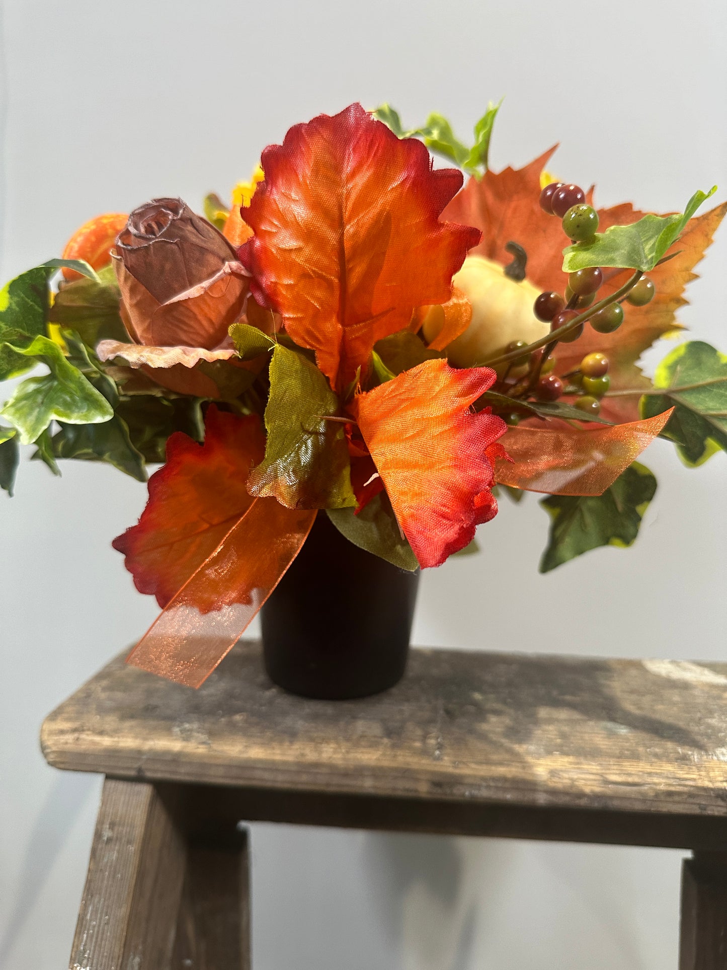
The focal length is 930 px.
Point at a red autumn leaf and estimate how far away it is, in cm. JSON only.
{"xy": [351, 237], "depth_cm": 40.6}
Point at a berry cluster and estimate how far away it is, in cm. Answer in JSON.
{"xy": [569, 310], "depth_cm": 43.5}
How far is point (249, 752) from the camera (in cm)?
48.6
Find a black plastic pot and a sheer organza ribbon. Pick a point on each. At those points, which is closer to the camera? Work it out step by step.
Black plastic pot: pixel (338, 619), depth: about 51.5 cm
Sheer organza ribbon: pixel (228, 592), depth: about 44.2 cm
Compare the depths: 44.2 < 51.5
Closer to the camera: sheer organza ribbon
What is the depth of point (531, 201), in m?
0.505
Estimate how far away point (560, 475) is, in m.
0.439
